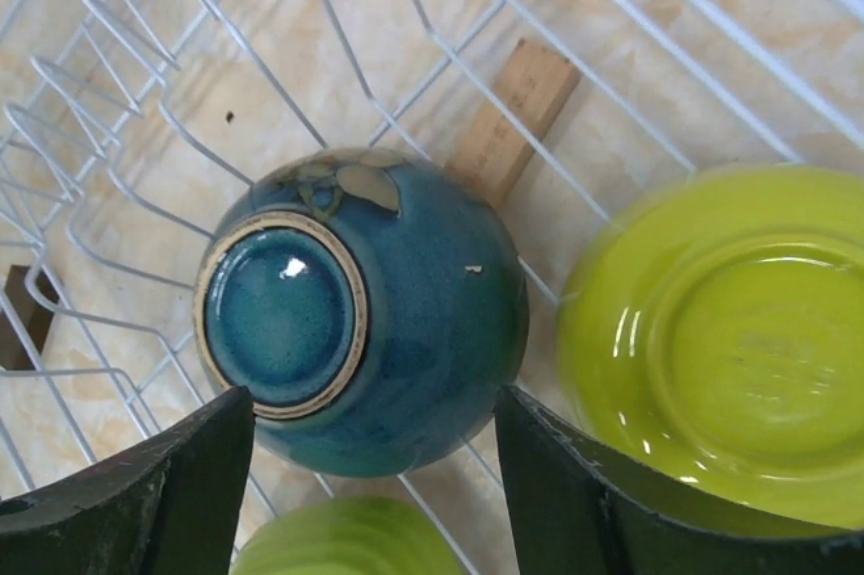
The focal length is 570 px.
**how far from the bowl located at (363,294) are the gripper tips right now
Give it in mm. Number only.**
28

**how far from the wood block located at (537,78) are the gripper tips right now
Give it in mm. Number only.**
141

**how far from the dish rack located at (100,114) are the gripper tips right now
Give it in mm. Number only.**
274

